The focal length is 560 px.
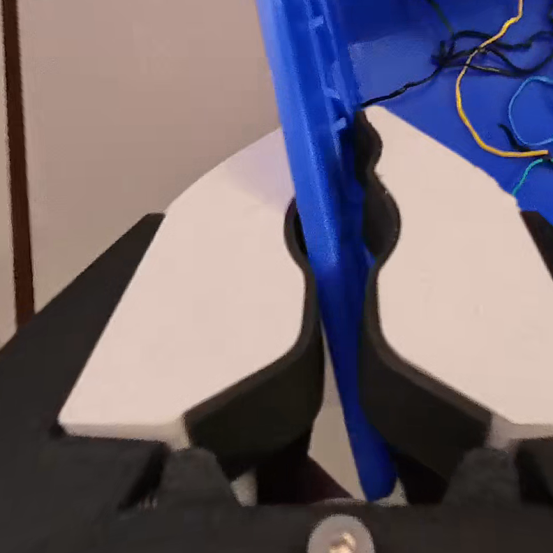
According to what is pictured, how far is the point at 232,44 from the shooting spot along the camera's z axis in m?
0.198

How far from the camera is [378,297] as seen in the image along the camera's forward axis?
79mm

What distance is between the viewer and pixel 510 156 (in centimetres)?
17.5

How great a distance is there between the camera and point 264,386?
72mm

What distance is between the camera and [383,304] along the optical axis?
0.078 metres

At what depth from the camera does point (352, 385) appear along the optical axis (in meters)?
0.101

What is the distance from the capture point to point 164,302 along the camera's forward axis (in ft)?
0.270

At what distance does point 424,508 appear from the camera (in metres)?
0.056
